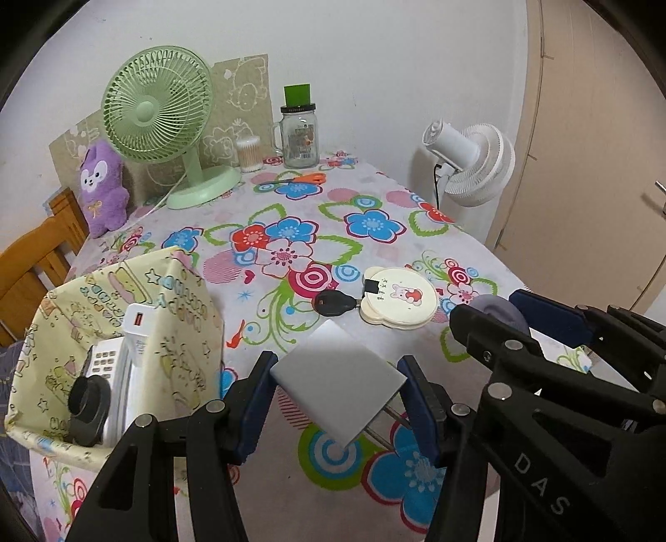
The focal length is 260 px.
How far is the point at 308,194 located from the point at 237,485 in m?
0.41

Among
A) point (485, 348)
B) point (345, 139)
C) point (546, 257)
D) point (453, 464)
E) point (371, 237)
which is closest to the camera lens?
point (453, 464)

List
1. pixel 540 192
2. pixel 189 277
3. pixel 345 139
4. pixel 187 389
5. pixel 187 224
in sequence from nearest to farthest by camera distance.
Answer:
pixel 187 389 → pixel 189 277 → pixel 187 224 → pixel 345 139 → pixel 540 192

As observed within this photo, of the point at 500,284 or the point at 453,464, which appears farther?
the point at 500,284

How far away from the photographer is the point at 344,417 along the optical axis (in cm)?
8.8

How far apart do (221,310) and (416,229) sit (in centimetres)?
26.7

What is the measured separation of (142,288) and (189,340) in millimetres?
75

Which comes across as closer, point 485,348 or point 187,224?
point 485,348

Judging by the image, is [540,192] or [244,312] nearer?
[244,312]

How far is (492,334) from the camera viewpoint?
3.51 inches

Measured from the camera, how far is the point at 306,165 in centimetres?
49.5

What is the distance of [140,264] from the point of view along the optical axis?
155 millimetres

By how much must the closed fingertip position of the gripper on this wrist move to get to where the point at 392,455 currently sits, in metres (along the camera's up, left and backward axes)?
(-0.081, -0.041, -0.020)

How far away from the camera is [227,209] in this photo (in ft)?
1.28

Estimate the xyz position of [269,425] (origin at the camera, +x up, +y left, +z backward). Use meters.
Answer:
(-0.100, 0.049, -0.169)

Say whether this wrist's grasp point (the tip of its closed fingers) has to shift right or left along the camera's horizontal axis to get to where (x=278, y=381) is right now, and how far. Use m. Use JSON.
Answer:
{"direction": "left", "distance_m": 0.023}

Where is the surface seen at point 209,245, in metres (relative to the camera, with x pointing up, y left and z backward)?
(0.064, 0.175, -0.323)

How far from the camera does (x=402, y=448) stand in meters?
0.15

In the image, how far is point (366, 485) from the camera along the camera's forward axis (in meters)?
0.14

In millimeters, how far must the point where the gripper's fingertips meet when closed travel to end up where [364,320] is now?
107

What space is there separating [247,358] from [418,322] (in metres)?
0.15

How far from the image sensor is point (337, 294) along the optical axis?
24.9 cm

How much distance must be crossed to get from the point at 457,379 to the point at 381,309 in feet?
0.30

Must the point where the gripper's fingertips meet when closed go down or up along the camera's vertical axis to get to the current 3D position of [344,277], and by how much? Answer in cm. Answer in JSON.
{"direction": "up", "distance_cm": 5.0}

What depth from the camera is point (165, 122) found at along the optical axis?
0.867 feet

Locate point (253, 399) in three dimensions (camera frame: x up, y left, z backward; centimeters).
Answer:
(-3.8, 2.9, -8.2)

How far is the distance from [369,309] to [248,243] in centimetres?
18.9
